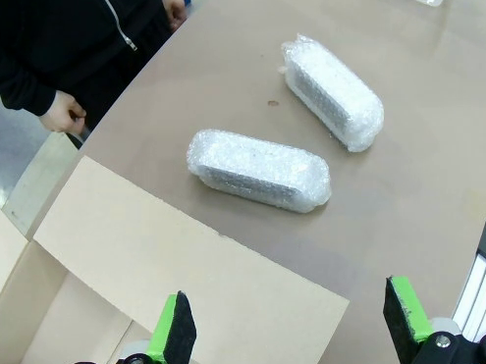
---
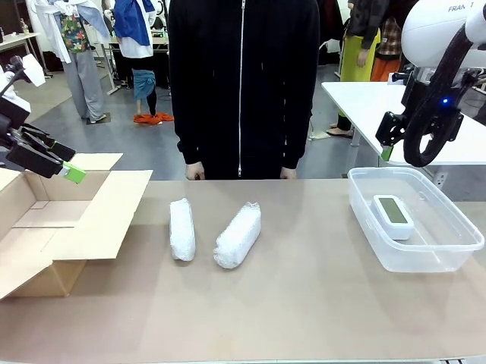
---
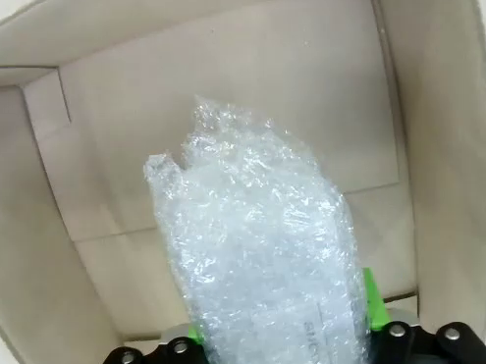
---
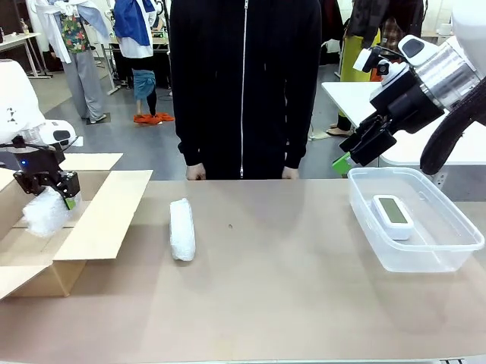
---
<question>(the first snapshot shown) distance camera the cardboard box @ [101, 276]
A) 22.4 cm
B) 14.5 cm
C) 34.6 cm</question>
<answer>C</answer>
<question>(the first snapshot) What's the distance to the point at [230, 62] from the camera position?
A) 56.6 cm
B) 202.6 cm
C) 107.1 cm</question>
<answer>A</answer>
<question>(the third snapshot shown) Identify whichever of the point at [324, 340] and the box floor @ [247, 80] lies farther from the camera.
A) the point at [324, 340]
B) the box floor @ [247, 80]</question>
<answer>B</answer>
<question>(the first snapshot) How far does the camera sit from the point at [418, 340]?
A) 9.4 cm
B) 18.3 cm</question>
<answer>A</answer>
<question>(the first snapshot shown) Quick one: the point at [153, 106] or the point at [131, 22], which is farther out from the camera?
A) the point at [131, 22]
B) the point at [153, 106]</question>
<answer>A</answer>
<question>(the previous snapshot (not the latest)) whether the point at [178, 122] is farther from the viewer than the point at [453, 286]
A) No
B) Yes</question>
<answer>B</answer>
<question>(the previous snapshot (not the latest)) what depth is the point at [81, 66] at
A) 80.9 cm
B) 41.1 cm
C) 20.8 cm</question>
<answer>C</answer>
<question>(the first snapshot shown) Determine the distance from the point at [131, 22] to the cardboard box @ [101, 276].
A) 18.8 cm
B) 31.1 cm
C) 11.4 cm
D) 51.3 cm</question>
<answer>D</answer>
